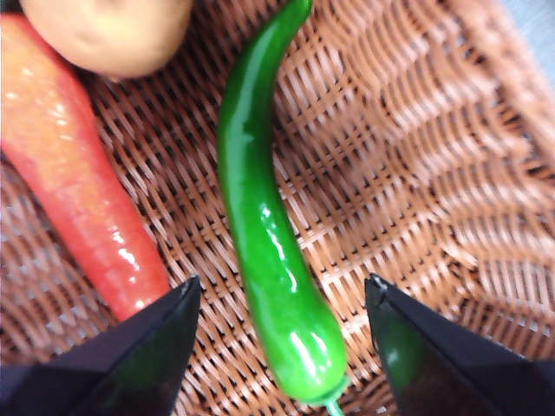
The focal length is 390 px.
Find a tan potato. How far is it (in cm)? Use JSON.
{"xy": [109, 30], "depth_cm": 12.2}
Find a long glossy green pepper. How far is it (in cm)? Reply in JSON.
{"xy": [264, 233], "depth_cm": 14.7}
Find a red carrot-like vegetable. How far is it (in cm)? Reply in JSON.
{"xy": [74, 182], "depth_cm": 14.1}
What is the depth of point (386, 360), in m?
0.094
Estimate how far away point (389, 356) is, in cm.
9.1
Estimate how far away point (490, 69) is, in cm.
12.5
